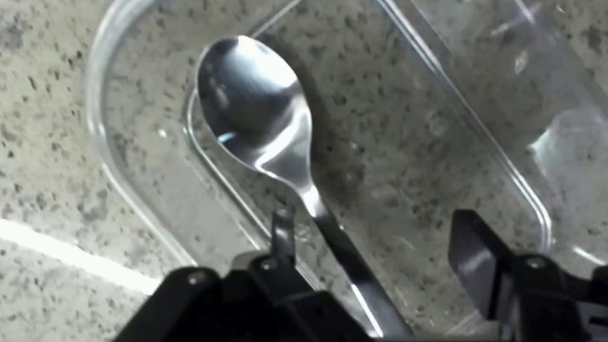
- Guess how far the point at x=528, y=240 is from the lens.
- 19.9 cm
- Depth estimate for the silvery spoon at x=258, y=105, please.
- 18.6 cm
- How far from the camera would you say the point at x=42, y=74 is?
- 18.8 cm
